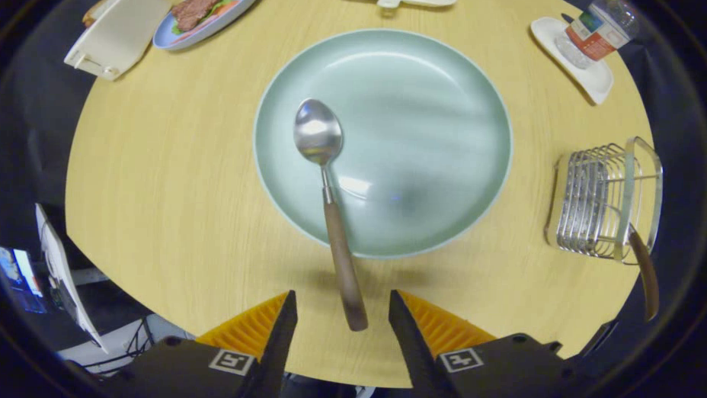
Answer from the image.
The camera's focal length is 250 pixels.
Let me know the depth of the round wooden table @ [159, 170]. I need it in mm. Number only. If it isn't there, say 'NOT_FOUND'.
213
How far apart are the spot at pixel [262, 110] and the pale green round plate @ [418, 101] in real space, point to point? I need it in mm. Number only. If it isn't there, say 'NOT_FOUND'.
130
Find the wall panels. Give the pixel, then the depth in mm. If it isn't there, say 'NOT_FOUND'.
NOT_FOUND
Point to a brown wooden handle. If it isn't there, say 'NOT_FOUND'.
[332, 211]
